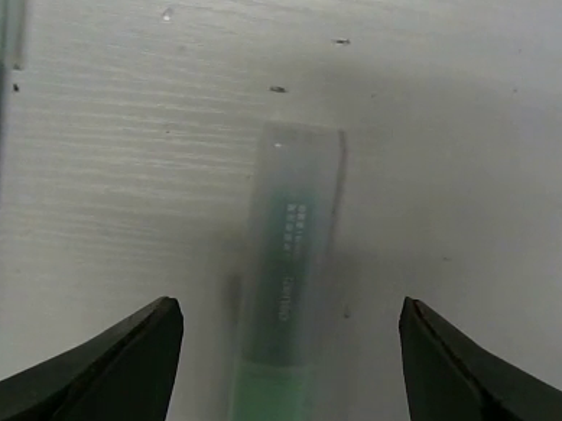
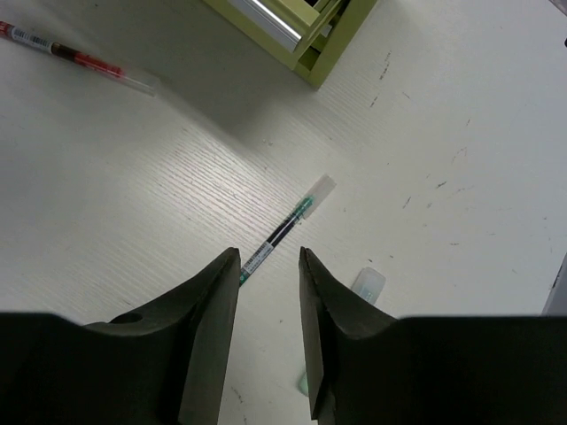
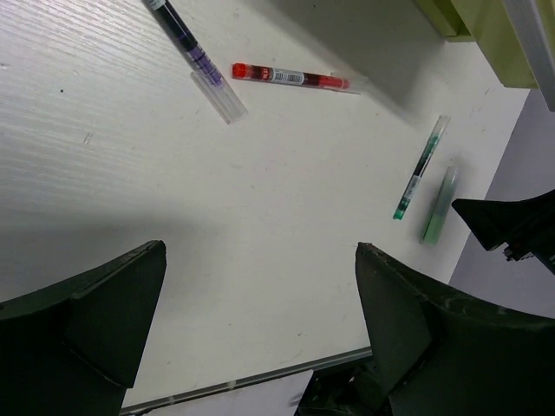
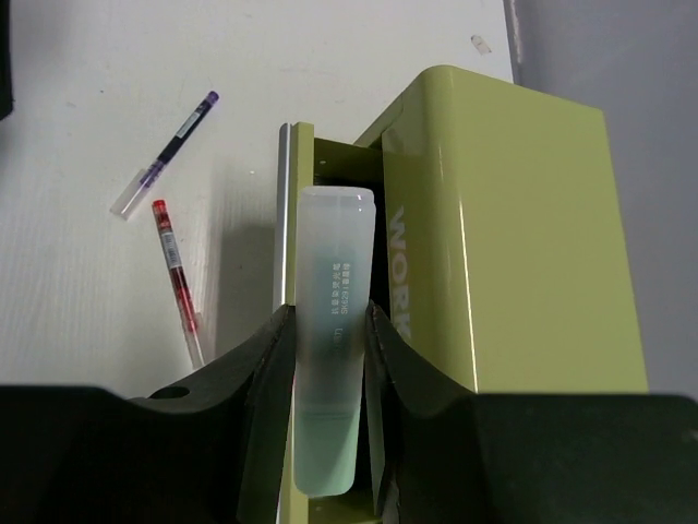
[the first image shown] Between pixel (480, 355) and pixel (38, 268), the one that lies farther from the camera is pixel (38, 268).
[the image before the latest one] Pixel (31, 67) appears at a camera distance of 17 cm.
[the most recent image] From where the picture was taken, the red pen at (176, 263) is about 35 cm away.
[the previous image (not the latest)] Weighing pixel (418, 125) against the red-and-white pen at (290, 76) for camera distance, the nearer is the red-and-white pen at (290, 76).
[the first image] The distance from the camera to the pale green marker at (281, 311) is 17 cm.
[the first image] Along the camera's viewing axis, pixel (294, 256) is 17 cm out.
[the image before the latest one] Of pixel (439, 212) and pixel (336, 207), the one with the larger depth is pixel (439, 212).
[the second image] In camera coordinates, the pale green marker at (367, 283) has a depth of 31 cm.
